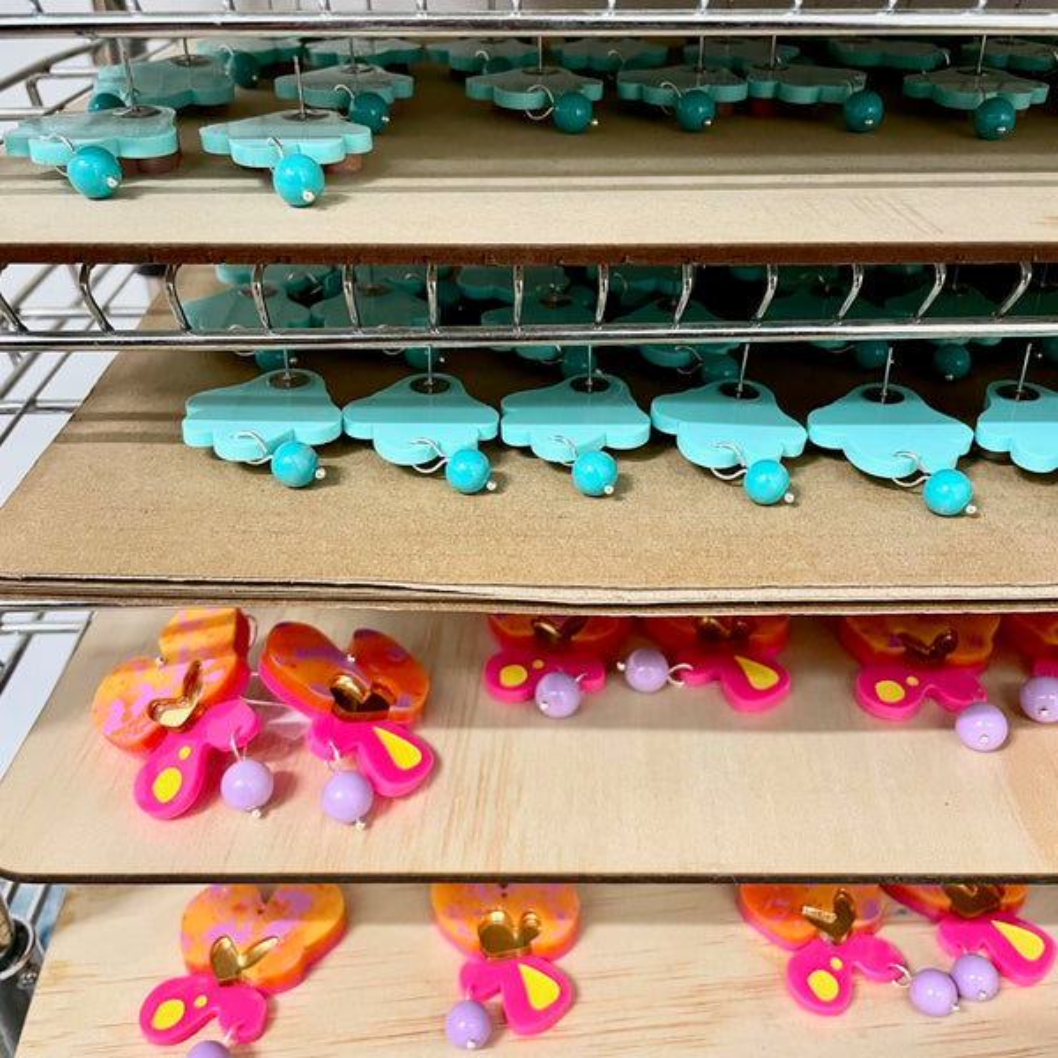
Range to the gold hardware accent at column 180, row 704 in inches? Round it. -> approx. 14 inches
